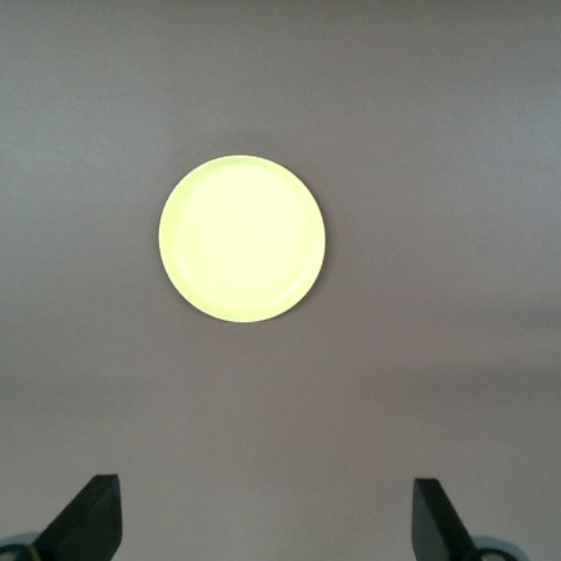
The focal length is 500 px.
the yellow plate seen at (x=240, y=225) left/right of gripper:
left
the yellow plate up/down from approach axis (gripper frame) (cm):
up 10.8
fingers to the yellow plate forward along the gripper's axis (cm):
41.4
